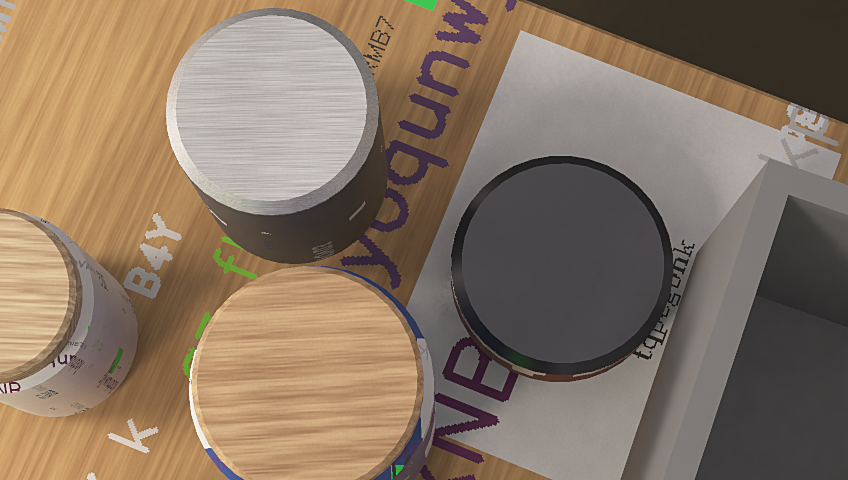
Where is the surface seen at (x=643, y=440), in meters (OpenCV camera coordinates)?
(0.080, 0.073, 0.680)

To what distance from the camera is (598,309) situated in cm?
70.3

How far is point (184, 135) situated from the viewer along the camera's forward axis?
0.639 meters

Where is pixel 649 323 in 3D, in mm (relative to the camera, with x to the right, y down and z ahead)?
(85, 32, 703)

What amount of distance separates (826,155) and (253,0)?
0.791 ft

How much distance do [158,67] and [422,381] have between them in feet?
0.747

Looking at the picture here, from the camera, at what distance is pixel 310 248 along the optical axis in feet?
2.325

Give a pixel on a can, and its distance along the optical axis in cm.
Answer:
[280, 134], 63.9 cm

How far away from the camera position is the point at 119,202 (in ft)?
2.454

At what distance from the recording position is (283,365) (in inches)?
23.38

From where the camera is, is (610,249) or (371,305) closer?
(371,305)

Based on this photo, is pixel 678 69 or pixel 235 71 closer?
pixel 235 71

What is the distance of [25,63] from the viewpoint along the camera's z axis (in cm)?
75.9

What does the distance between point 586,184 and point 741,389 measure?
0.103 m

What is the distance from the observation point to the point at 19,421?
733mm

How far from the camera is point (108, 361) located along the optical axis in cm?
68.9

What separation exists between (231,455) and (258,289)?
54mm
